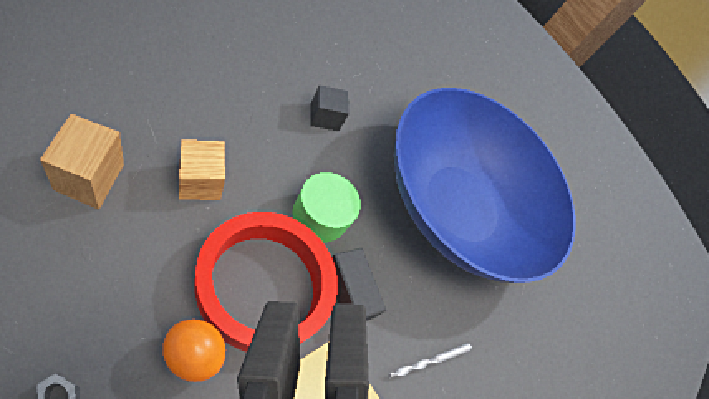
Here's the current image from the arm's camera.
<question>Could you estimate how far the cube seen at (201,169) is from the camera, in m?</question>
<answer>0.298 m.</answer>
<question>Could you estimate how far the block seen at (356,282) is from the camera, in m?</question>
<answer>0.310 m.</answer>
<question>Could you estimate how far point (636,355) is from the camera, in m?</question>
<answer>0.417 m.</answer>
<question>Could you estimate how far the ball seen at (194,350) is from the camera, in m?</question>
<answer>0.234 m.</answer>
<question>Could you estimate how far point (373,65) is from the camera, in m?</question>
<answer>0.468 m.</answer>
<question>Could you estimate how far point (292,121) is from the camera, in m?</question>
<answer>0.390 m.</answer>
